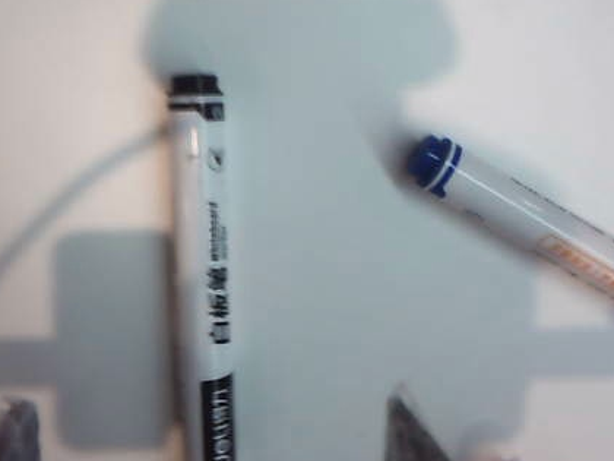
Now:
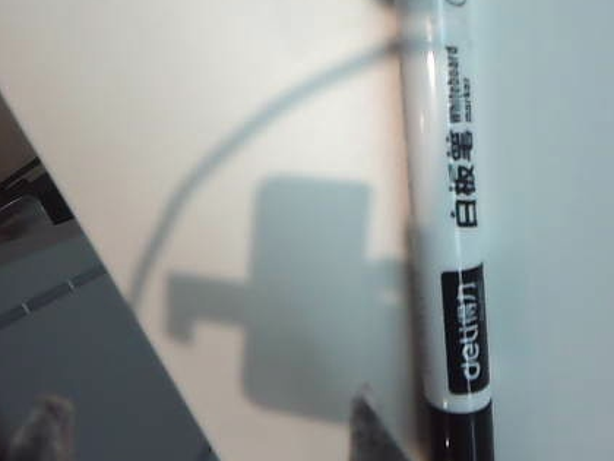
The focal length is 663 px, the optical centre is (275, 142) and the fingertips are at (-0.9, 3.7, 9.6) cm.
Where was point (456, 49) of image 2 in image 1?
[216, 204]
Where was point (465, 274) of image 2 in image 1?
[220, 382]
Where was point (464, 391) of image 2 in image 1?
out of view
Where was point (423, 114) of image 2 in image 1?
[190, 252]
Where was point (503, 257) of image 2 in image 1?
[249, 364]
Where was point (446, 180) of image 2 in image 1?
[206, 306]
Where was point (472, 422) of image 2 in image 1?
out of view
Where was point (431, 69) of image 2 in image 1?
[198, 218]
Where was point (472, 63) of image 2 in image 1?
[228, 214]
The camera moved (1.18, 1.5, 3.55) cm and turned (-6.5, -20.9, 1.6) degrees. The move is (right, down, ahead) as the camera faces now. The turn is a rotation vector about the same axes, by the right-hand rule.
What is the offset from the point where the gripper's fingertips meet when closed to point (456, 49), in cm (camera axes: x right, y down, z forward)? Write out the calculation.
Match in image 1: (216, 204)
Lens distortion: small
Corrected for the turn = (216, 204) rotated by (6.5, 20.9, -1.6) degrees = (464, 127)
Disparity in y = 127 - 49 = 78 px
Pixels from centre = 127 - 142 = -15 px
Depth = (focal length × move down - pixels from centre × move ahead) / disparity = (663 × 1.5 - (-15) × 3.55) / 78 = (994.5 - (-53.25)) / 78 = 1047.75 / 78 = 13.4 cm
Right of the camera = (x - centre x) × depth / focal length = (456 - 275) × 13.4 / 663 = 3.7 cm
Down from the camera = (y - centre y) × depth / focal length = (49 - 142) × 13.4 / 663 = -1.9 cm
Offset = (right, down, depth) - fingertips = (3.7, -1.9, 13.4) - (-0.9, 3.7, 9.6) = (4.6, -5.6, 3.8) cm
Between the fingers? no
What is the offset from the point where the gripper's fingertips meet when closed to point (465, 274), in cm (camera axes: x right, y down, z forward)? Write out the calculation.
Match in image 1: (220, 382)
Lens distortion: small
Corrected for the turn = (220, 382) rotated by (6.5, 20.9, -1.6) degrees = (471, 305)
Disparity in y = 305 - 274 = 31 px
Pixels from centre = 305 - 142 = 163 px
Depth = (focal length × move down - pixels from centre × move ahead) / disparity = (663 × 1.5 - 163 × 3.55) / 31 = (994.5 - 578.65) / 31 = 415.85 / 31 = 13.4 cm
Right of the camera = (x - centre x) × depth / focal length = (465 - 275) × 13.4 / 663 = 3.8 cm
Down from the camera = (y - centre y) × depth / focal length = (274 - 142) × 13.4 / 663 = 2.7 cm
Offset = (right, down, depth) - fingertips = (3.8, 2.7, 13.4) - (-0.9, 3.7, 9.6) = (4.7, -1.0, 3.8) cm
Between the fingers? no
